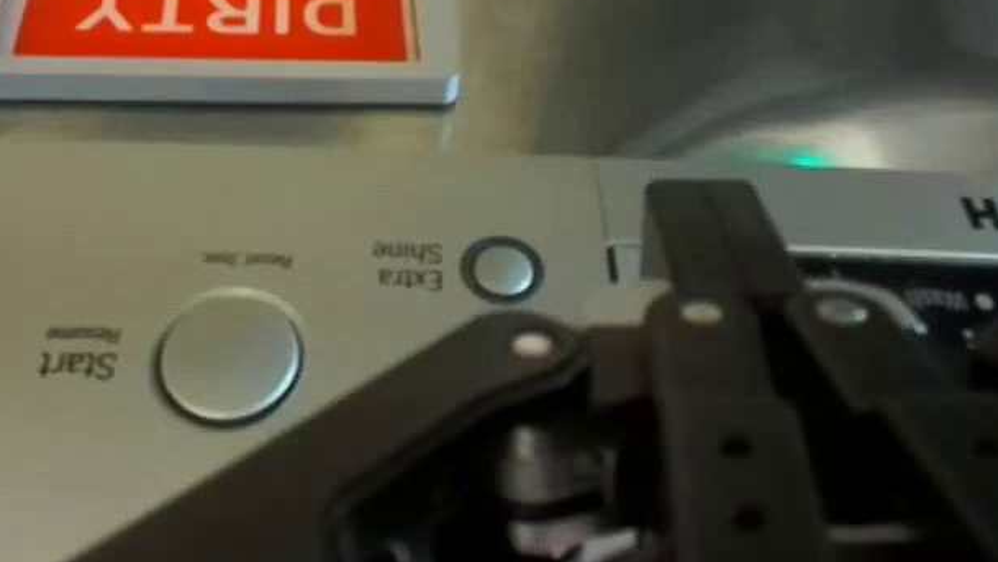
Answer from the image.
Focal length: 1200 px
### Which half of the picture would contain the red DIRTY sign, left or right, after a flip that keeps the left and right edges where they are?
left

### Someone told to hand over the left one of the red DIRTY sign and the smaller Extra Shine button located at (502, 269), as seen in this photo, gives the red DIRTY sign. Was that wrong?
no

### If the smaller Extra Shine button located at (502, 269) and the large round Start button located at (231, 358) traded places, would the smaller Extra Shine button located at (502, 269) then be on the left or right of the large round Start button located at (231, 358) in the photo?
left

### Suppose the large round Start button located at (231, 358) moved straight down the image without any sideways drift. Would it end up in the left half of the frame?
yes

